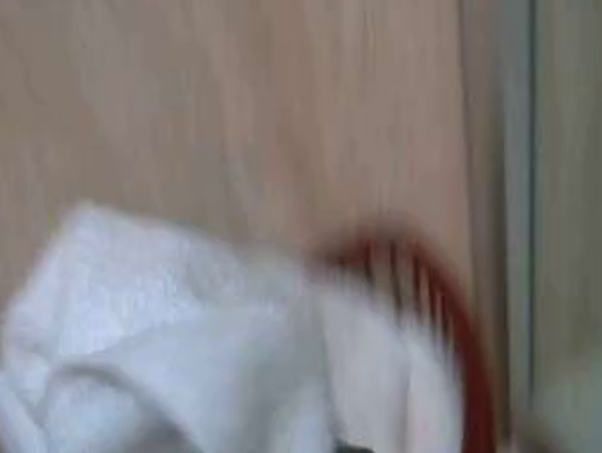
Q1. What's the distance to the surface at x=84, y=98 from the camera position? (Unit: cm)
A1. The distance between the camera and the surface at x=84, y=98 comes out to 31.5 centimetres.

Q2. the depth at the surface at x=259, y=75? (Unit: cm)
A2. The surface at x=259, y=75 sits 35.5 centimetres from the camera.

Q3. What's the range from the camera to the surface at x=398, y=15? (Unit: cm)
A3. In this image, the depth of the surface at x=398, y=15 is roughly 38.3 centimetres.

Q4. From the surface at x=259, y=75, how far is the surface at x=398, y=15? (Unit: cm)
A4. Between the surface at x=259, y=75 and the surface at x=398, y=15, the distance is 9.7 centimetres.

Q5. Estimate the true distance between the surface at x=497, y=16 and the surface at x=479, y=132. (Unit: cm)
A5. In the real scene, the surface at x=497, y=16 and the surface at x=479, y=132 are separated by 6.3 centimetres, point to point.

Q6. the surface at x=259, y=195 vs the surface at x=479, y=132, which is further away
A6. Between the surface at x=259, y=195 and the surface at x=479, y=132, the one lying at greater depth is the surface at x=479, y=132.

